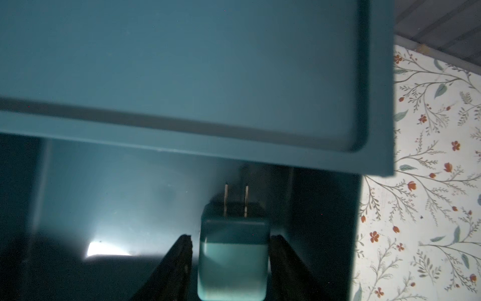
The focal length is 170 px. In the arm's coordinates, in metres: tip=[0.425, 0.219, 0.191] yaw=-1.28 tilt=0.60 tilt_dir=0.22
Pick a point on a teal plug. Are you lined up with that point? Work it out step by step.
Teal plug: at (233, 255)
Where the gripper would land, going straight down: (235, 244)
Error right in the picture ≈ -0.002 m
Error up in the picture ≈ -0.003 m
Picture right, in the arm's axes = (cos(yaw), sin(yaw)) = (cos(-1.28), sin(-1.28)) = (0.287, -0.958)
Picture up, in the arm's axes = (-sin(yaw), cos(yaw)) = (0.958, 0.287)
Move = error right · picture right + error up · picture up = -0.002 · (0.287, -0.958) + (-0.003) · (0.958, 0.287) = (-0.003, 0.001) m
Goal = tip + move = (0.425, 0.219) + (-0.003, 0.001) = (0.422, 0.220) m
Length of the move = √((-0.003)² + 0.001²) = 0.003 m
Lined up (within 0.02 m)? 0.003 < 0.02, so yes
